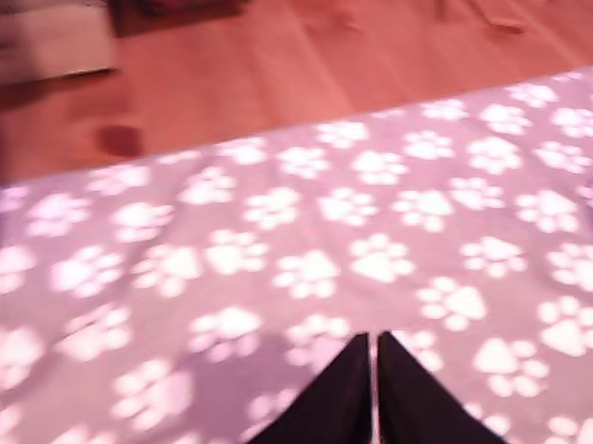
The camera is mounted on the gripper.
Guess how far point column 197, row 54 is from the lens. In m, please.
about 0.511 metres
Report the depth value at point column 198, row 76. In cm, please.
about 48.6 centimetres
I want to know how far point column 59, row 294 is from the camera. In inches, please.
about 13.3 inches
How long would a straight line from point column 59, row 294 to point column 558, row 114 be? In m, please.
about 0.334 metres
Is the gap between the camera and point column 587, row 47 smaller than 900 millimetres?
yes
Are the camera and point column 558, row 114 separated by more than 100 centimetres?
no
